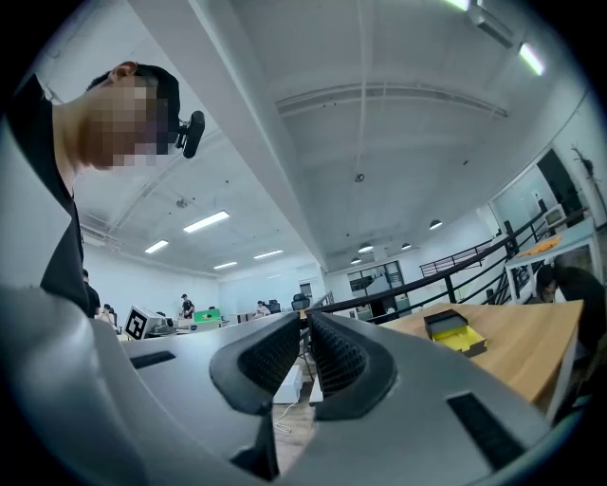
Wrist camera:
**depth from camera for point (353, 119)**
About 196.9cm.

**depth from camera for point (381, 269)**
About 625.8cm.

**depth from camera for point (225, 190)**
About 298.9cm.

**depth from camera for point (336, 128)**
About 212.8cm.

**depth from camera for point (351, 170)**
About 313.5cm.

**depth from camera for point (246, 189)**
About 312.9cm.

